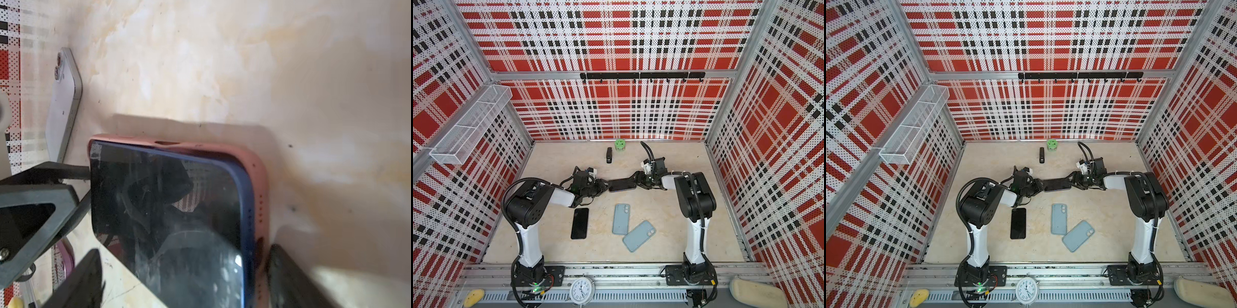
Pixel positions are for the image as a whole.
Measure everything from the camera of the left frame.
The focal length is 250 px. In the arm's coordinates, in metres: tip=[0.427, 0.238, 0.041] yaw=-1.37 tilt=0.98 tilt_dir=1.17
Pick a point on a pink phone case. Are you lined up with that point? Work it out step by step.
Pink phone case: pixel (256, 193)
Spot straight below the gripper: (202, 254)
Gap right in the image ≈ 0.021 m
Gap up in the image ≈ 0.026 m
Image right, in the arm's axes = (cos(yaw), sin(yaw)) = (cos(-1.37), sin(-1.37)) = (0.199, -0.980)
Image up, in the arm's axes = (-sin(yaw), cos(yaw)) = (0.980, 0.199)
Move = gap right × image right + gap up × image up = 0.021 × (0.199, -0.980) + 0.026 × (0.980, 0.199) = (0.030, -0.015) m
Target = tip + move = (0.427, 0.238) + (0.030, -0.015) = (0.457, 0.223) m
Length of the move = √(0.030² + (-0.015)²) = 0.034 m
Lined up (within 0.02 m)? 0.034 ≥ 0.02, so no
